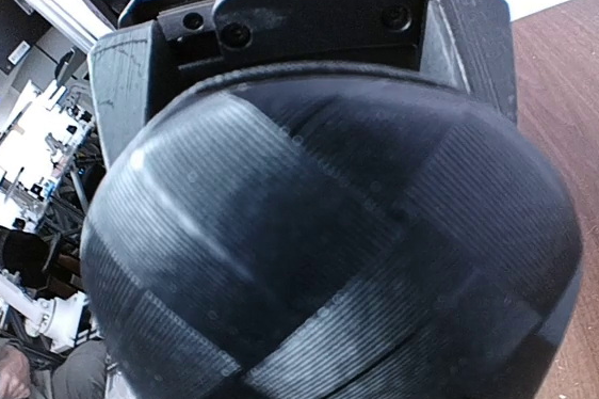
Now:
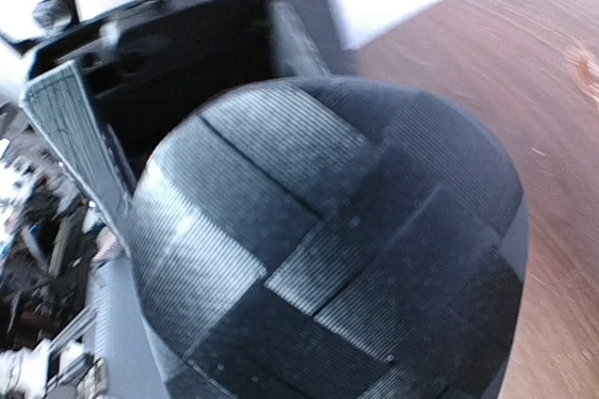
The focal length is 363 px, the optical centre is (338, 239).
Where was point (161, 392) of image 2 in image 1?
hidden
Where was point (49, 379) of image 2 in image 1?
[80, 331]
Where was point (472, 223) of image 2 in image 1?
moved
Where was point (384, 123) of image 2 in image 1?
moved
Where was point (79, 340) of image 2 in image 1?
hidden
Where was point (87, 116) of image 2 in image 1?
moved
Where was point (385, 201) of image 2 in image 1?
moved
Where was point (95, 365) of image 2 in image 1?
hidden
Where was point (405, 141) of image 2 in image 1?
moved
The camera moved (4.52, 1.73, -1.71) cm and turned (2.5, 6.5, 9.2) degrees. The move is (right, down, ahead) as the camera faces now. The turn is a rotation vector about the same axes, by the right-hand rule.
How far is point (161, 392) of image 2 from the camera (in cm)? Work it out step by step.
In image 1: hidden, so can't triangulate
Depth by eye ≈ 43.8 cm
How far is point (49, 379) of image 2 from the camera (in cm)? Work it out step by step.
In image 1: (80, 331)
Lens distortion: too large to triangulate
Depth by eye ≈ 65.5 cm
